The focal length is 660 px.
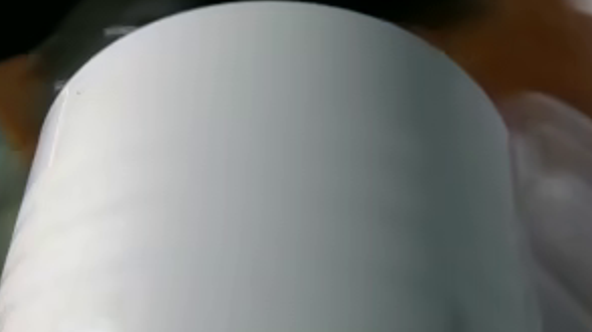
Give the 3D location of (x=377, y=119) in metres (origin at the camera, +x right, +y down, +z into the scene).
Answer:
(0.009, -0.005, 0.073)

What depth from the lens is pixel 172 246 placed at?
0.06m

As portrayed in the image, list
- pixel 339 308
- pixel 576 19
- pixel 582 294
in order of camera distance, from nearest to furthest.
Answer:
1. pixel 339 308
2. pixel 582 294
3. pixel 576 19

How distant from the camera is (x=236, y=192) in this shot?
0.211 ft

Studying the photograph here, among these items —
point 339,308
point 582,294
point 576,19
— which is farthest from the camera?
point 576,19

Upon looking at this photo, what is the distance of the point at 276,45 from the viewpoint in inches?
2.98

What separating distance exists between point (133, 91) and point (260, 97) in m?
0.01

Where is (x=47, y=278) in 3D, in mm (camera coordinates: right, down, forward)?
(-26, 12, 66)

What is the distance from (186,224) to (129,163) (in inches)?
0.42

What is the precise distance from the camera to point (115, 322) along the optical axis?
0.192ft

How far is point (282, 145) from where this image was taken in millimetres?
68

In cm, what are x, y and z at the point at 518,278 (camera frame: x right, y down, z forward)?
(2.6, 1.3, 7.9)

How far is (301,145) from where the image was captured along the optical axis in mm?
68

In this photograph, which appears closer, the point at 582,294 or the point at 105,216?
the point at 105,216

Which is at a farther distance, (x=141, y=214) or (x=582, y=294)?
(x=582, y=294)

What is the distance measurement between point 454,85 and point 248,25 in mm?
28

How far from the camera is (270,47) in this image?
76 mm

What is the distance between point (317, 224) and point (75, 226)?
0.03 metres

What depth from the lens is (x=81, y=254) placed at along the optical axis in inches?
2.53

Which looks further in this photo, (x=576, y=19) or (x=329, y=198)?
(x=576, y=19)

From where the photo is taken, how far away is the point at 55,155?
7.7cm

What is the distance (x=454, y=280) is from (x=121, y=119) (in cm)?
4.0
